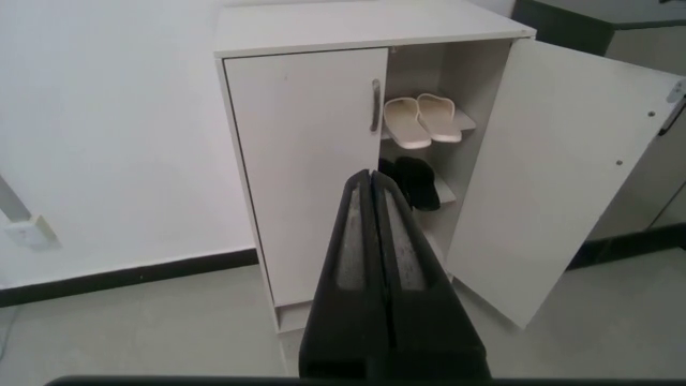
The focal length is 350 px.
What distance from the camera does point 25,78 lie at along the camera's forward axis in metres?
0.764

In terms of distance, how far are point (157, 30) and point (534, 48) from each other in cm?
77.5

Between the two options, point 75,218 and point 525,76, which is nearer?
point 525,76

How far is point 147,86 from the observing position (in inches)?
32.67

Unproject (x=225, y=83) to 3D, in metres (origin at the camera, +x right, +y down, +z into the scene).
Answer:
(-0.179, -0.178, 0.544)

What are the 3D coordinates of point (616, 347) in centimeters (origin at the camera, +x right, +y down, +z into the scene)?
(87.5, 47.8, 108.4)

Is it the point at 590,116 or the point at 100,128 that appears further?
the point at 100,128

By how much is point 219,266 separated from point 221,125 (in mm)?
562

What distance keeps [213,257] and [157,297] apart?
0.224 meters

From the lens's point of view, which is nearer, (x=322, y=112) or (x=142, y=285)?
(x=322, y=112)

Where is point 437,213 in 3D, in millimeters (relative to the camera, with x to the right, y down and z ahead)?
(310, 54, 1107)

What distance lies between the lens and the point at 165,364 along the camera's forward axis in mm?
1028

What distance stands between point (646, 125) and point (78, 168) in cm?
123.9

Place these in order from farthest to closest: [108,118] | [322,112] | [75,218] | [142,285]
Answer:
[142,285] > [75,218] > [108,118] > [322,112]

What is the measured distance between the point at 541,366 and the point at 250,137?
1069 mm

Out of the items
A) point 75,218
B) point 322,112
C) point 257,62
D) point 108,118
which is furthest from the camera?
point 75,218

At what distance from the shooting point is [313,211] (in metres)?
0.786

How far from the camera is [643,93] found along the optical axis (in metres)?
0.531

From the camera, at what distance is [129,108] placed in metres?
0.854

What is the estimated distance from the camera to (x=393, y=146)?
1.082 m

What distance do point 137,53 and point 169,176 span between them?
342 mm

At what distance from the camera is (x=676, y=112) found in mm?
853

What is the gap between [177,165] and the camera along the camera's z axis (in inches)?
38.51
